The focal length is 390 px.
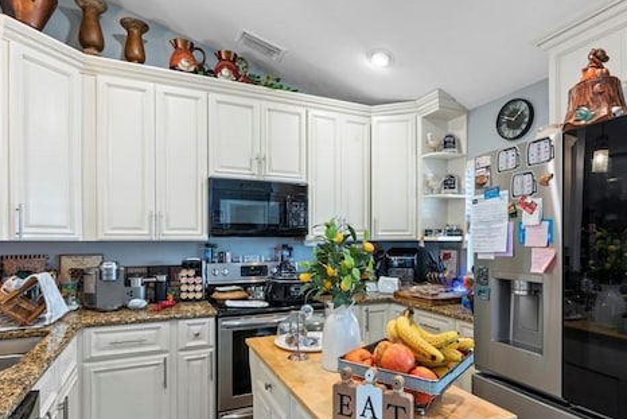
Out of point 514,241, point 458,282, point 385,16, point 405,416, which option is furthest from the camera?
point 458,282

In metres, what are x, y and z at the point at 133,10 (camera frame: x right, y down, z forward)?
(-1.36, -1.51, 3.11)

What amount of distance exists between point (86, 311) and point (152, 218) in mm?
716

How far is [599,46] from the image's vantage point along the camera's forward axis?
1.84 m

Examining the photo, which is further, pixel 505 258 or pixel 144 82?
pixel 144 82

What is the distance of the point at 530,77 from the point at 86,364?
132 inches

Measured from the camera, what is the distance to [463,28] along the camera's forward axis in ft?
7.96

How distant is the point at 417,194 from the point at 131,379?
252 centimetres

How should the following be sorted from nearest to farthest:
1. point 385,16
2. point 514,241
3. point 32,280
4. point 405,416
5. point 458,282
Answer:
1. point 405,416
2. point 514,241
3. point 32,280
4. point 385,16
5. point 458,282

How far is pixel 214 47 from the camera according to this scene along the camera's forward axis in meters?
3.36

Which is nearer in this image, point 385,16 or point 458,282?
point 385,16

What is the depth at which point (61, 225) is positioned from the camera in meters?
2.44

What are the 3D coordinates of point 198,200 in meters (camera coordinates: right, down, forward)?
(-0.83, -0.06, 2.88)

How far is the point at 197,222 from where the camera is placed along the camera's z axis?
2873 mm

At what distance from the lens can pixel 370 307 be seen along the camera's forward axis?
9.83 ft

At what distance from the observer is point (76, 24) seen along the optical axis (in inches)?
117

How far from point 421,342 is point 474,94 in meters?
2.52

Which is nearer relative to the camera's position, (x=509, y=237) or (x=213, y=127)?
(x=509, y=237)

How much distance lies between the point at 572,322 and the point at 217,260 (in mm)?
2483

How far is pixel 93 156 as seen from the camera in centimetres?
265

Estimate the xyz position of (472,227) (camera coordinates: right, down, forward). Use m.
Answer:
(0.74, 0.08, 1.75)

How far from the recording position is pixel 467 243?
3195mm

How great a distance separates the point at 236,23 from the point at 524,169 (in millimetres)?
2349
